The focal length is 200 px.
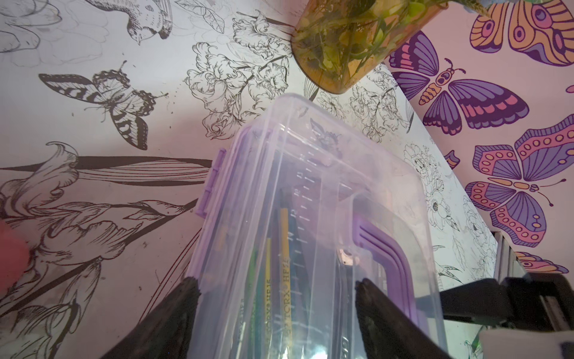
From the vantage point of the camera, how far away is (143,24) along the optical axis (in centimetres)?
23.1

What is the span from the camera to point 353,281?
0.692ft

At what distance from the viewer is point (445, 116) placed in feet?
1.639

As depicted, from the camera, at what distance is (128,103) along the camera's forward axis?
196 millimetres

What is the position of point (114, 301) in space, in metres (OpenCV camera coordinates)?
(-0.120, 0.087, 0.148)

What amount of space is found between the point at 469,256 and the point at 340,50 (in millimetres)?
460

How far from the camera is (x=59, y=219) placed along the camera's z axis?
0.485 ft

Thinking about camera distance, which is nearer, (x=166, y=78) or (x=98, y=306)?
(x=98, y=306)

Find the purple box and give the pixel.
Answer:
(310, 186)

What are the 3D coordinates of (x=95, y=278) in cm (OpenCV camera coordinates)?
(-13.3, 7.1, 14.7)

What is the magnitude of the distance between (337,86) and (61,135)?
14.21 inches

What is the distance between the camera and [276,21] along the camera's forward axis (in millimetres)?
357

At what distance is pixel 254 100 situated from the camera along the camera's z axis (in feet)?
0.895

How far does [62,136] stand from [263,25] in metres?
0.307

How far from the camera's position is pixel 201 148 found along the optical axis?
0.216 meters

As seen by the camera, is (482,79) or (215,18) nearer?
(215,18)

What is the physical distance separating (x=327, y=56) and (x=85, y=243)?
0.369 metres

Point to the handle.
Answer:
[395, 258]
